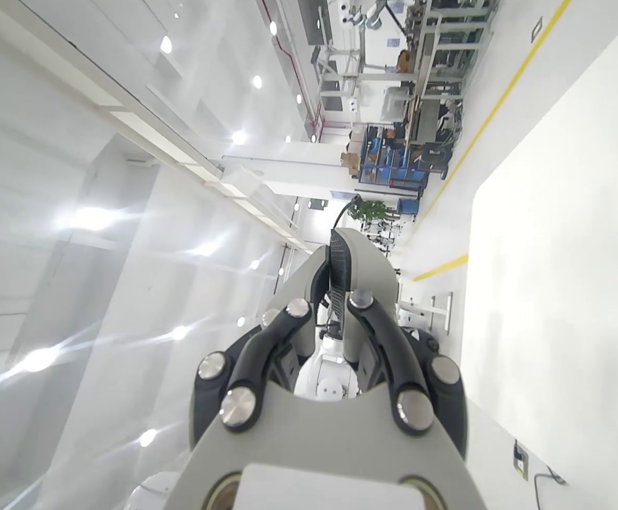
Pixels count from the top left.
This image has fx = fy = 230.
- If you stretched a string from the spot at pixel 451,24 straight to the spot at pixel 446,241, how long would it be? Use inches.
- Somewhere around 107.6in.
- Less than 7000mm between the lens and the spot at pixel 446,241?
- yes
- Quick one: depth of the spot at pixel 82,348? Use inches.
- I'd estimate 173.3in.
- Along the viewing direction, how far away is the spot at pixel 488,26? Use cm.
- The spot at pixel 488,26 sits about 244.5cm away.
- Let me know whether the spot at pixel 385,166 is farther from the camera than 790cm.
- no
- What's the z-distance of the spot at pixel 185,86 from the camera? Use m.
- That's 4.682m.
